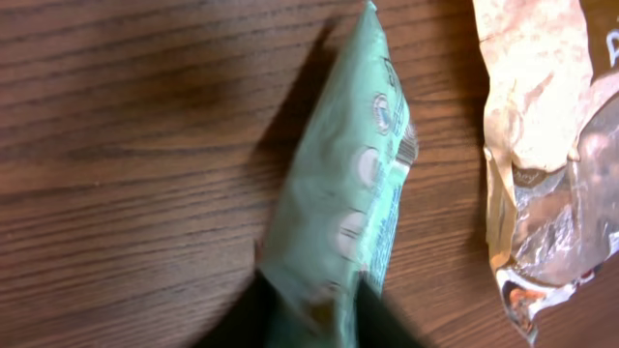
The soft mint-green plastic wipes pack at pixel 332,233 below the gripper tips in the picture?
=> No.
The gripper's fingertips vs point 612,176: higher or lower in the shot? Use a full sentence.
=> In the shot, the gripper's fingertips appear lower than point 612,176.
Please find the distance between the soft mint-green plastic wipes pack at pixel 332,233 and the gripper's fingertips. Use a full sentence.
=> The separation between the fingertips and the soft mint-green plastic wipes pack at pixel 332,233 measures 1.1 in.
